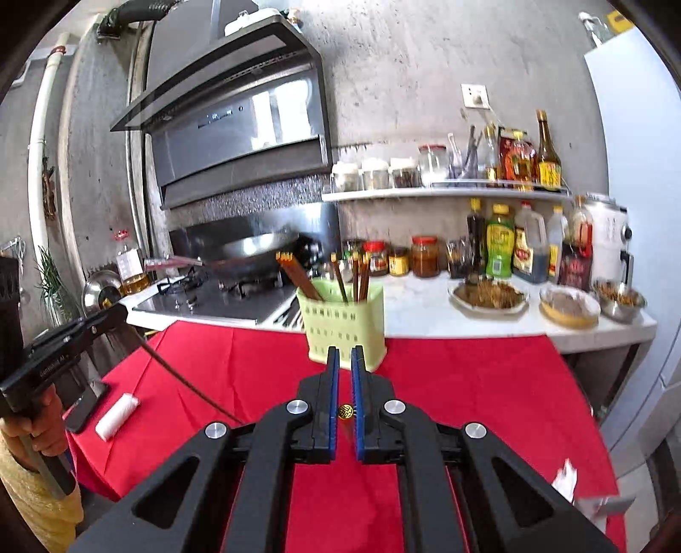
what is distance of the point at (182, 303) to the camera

Roughly 32.3in from the viewpoint.

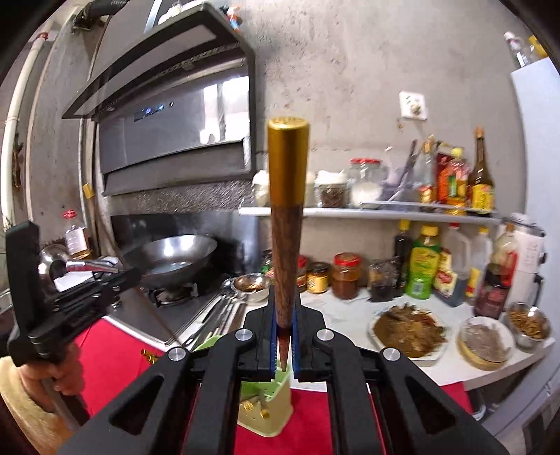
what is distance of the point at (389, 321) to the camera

Roughly 18.5in from the viewpoint.

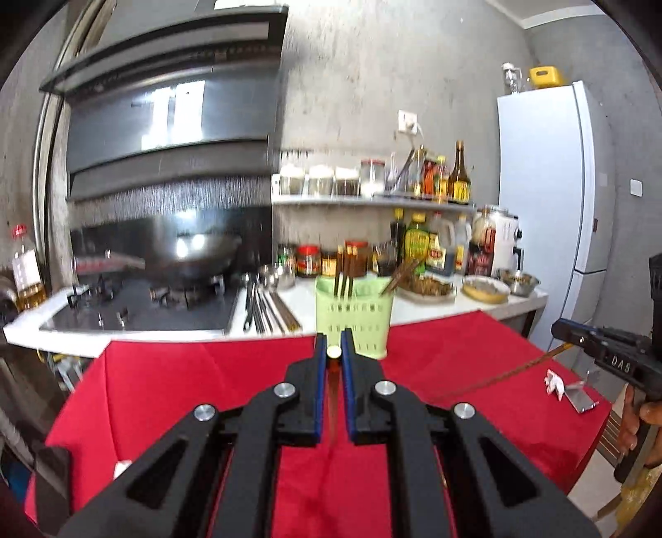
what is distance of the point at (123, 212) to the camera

Roughly 28.1in from the viewpoint.

